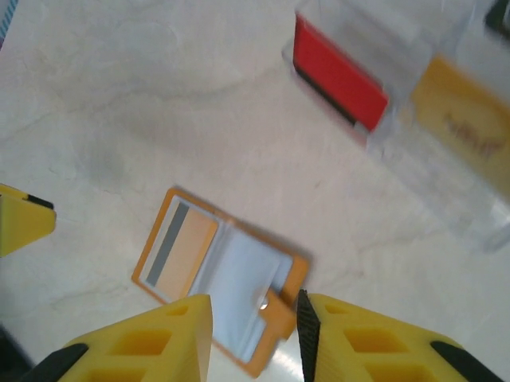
the card holder at pixel (199, 251) left-right offset from the fingertips	left by 0.049 m
remaining fingertip advance to the card holder at pixel (199, 251)	0.162 m
